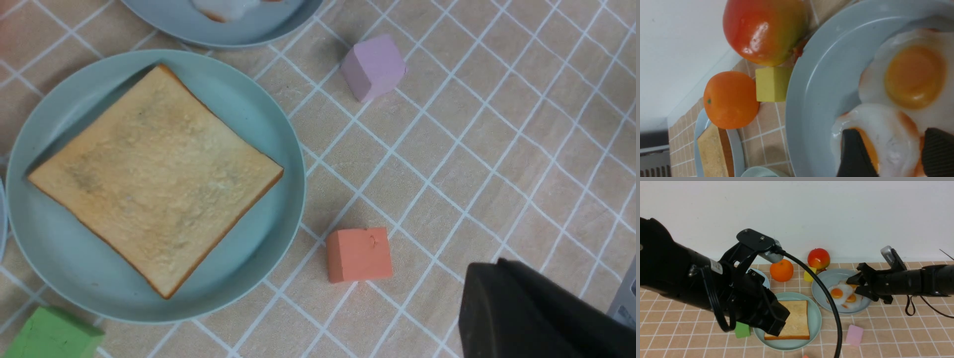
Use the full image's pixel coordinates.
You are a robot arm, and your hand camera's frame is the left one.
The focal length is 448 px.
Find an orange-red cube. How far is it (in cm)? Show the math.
Pixel: (358, 255)
Endpoints: (327, 256), (391, 252)
Size in pixels = sqrt((391 - 327)^2 + (256 - 252)^2) = 64 px
Actual size ≈ 4.5 cm
Depth = focal length * actual size / size in pixels = 448 * 4.5 / 64 = 31.5 cm
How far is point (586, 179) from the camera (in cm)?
40.4
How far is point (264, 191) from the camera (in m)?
0.320
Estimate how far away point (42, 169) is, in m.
0.283
